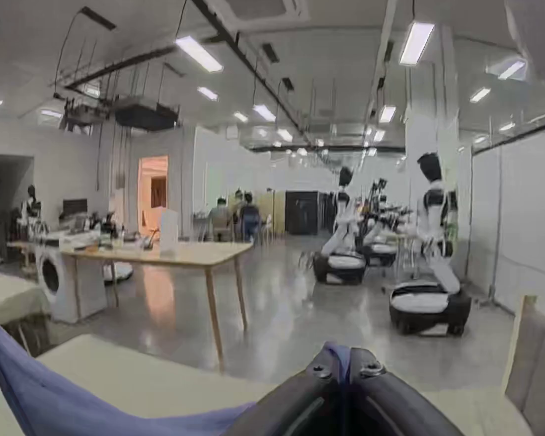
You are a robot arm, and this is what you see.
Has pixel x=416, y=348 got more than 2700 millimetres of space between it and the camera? no
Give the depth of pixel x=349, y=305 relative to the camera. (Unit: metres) 2.893 metres
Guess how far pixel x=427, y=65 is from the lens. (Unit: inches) 190.4 inches
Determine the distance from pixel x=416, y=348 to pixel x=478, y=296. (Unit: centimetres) 140.4 centimetres
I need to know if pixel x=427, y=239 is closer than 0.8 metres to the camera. no
